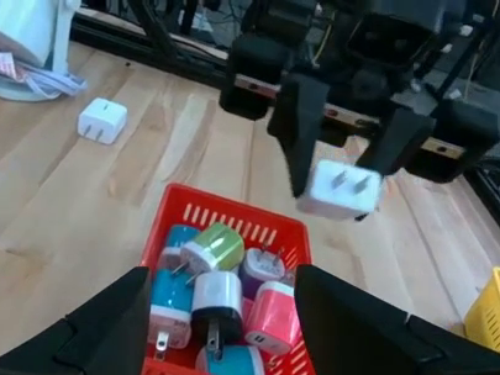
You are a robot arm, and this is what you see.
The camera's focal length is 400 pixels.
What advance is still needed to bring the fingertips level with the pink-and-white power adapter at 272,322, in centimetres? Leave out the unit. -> 10.5
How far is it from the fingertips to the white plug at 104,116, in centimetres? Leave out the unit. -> 34.9
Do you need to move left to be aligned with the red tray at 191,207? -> Yes
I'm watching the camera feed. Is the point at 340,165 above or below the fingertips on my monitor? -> Above
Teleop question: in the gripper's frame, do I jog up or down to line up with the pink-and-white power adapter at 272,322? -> down
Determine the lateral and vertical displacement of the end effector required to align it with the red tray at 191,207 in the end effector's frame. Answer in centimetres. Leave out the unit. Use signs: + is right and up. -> (-1.3, -4.6)
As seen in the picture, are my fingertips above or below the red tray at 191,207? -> Below
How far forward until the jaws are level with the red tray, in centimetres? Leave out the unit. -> 19.9
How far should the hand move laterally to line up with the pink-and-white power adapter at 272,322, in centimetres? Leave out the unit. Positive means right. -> 3.5
